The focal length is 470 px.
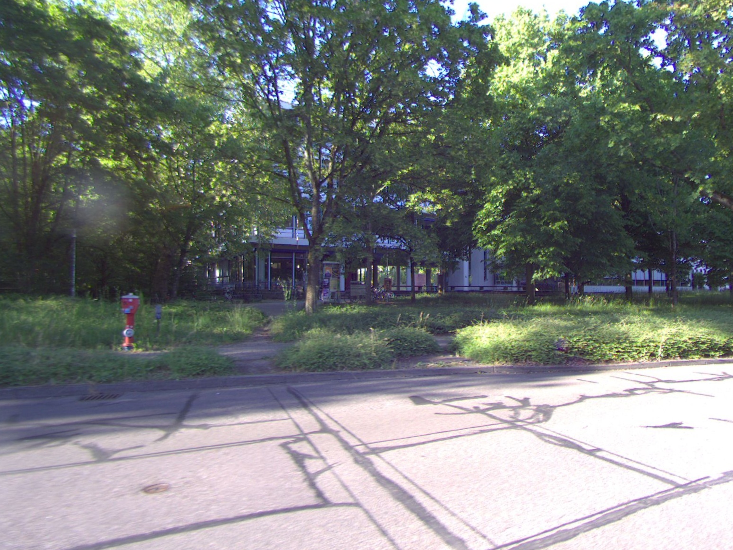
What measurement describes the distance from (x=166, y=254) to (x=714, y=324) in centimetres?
3363

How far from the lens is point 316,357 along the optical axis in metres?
8.93

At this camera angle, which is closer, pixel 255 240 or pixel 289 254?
pixel 255 240

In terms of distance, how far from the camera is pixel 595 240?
20.9 m

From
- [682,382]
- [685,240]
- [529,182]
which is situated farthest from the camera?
[685,240]

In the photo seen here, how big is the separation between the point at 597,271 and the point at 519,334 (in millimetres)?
13133

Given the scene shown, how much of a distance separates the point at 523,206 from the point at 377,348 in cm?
1402

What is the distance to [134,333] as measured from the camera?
12.7 metres

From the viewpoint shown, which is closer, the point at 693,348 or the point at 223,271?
the point at 693,348

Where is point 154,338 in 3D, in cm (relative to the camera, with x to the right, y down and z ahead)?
(-536, 154, 1227)

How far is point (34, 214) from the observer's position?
2317 cm

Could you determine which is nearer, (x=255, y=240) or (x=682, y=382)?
(x=682, y=382)

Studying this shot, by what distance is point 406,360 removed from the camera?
977cm

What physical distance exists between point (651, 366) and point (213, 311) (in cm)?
1347

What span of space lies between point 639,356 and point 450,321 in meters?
5.82

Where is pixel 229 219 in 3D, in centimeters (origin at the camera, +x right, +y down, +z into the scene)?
(-779, -302, 2735)

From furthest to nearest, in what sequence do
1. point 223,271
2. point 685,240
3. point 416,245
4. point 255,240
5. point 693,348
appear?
point 223,271 → point 255,240 → point 685,240 → point 416,245 → point 693,348

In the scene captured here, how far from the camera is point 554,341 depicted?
31.3 feet

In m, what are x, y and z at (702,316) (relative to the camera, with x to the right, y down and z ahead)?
(8.59, 1.03, 11.24)

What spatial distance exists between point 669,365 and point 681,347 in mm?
1474

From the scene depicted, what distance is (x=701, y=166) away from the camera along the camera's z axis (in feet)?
42.3

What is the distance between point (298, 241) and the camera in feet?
151

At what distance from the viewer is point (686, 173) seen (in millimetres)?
12180
